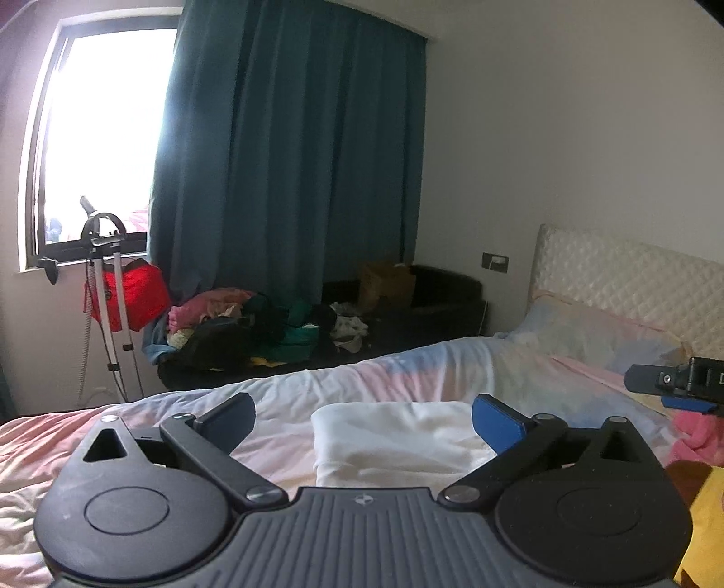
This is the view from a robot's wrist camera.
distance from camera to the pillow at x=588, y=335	1.01 m
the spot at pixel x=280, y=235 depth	1.72 m
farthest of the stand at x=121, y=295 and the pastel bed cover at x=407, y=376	The stand
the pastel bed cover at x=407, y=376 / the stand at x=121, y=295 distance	1.17 m
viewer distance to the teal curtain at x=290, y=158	1.61 m
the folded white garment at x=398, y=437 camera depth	0.57 m
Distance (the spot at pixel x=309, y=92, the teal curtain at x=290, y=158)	0.41 m
